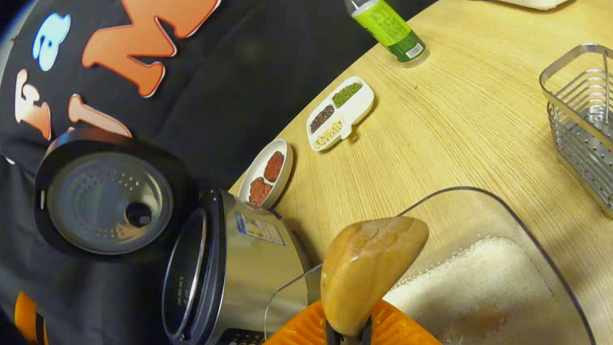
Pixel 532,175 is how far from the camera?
I'd say 163 millimeters.
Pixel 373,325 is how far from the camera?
I'd say 94 millimeters.
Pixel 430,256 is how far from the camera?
I'd say 209 millimeters.
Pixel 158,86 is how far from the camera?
I'd say 580 millimeters.
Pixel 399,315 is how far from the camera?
I'd say 101 millimeters.
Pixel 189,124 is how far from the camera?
I'd say 682 millimeters.
